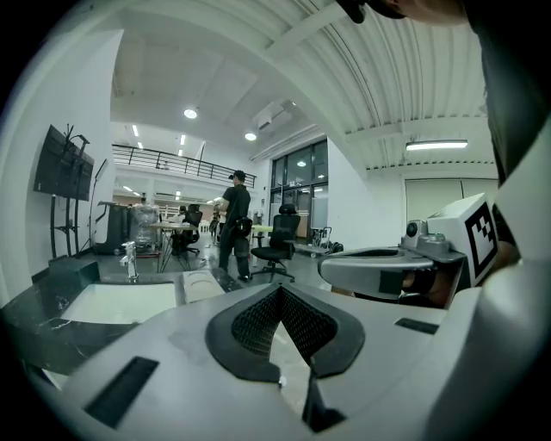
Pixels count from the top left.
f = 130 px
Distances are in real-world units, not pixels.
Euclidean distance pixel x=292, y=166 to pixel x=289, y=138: 1.25 m
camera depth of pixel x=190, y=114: 3.25 m
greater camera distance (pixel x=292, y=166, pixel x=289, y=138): pixel x=292, y=166
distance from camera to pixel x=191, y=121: 4.11 m
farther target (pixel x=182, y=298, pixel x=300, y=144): pixel x=300, y=144
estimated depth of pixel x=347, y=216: 3.61 m
